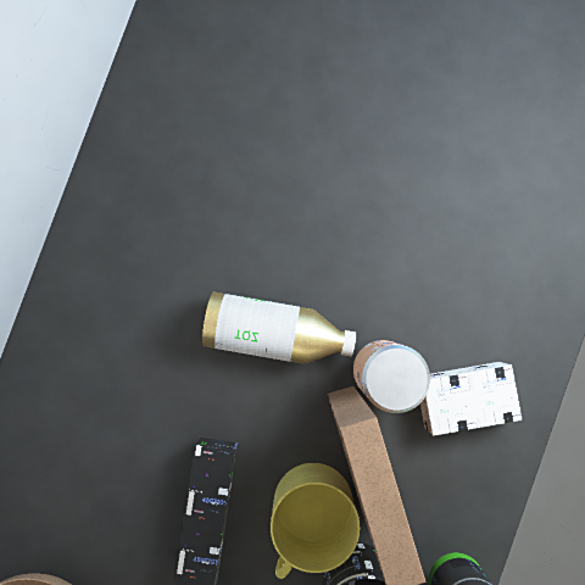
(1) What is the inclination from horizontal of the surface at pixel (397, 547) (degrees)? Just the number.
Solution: 0
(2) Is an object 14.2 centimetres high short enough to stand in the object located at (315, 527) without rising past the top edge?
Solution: nope
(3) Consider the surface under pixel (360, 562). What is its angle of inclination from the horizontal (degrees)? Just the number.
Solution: 87
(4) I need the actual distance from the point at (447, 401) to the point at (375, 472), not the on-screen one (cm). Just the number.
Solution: 21.0
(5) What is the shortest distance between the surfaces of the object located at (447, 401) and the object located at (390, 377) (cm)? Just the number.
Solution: 0.6
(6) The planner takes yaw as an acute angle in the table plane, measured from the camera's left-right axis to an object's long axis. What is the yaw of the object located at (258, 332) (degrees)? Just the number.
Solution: 10
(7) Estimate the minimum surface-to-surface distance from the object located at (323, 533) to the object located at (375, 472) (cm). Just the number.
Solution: 0.6
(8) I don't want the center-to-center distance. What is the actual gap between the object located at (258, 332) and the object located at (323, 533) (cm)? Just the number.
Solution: 12.7
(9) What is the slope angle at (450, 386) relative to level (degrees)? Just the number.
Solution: 0
